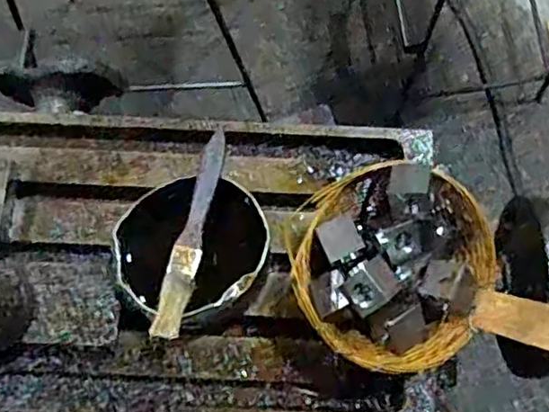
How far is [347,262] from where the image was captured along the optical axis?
44.6 cm

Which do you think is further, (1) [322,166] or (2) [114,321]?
(1) [322,166]

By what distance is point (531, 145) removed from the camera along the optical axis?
1442 mm

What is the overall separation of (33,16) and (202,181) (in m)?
1.190

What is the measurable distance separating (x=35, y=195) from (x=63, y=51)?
3.551 feet

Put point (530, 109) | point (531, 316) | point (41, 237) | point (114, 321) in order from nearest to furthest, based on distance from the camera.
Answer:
point (531, 316)
point (114, 321)
point (41, 237)
point (530, 109)

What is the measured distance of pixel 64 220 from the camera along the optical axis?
0.539 metres

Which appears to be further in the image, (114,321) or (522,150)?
(522,150)

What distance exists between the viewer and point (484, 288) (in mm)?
446

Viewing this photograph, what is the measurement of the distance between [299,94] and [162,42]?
0.372 metres

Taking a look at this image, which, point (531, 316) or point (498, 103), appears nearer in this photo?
point (531, 316)

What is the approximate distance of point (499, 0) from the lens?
4.882 feet

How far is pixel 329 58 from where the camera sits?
1520mm

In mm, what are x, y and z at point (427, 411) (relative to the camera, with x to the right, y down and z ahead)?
(115, 153, 484)

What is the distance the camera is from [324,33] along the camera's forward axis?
152.8 centimetres

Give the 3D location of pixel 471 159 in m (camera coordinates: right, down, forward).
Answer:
(0.450, -0.105, 1.441)

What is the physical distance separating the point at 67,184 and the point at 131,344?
0.149 metres

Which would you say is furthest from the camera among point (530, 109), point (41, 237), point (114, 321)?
point (530, 109)

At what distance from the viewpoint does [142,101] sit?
1.446 meters

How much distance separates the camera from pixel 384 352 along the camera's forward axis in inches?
17.81

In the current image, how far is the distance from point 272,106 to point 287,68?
103mm

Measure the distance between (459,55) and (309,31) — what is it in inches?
14.43

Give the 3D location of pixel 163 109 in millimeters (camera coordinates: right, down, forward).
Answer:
(-243, -214, 1422)
